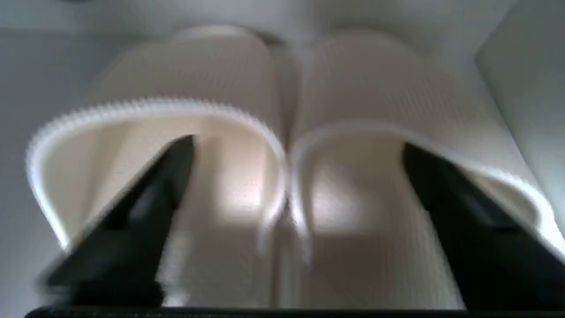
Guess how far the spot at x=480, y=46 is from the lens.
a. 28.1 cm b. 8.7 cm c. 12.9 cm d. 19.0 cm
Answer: d. 19.0 cm
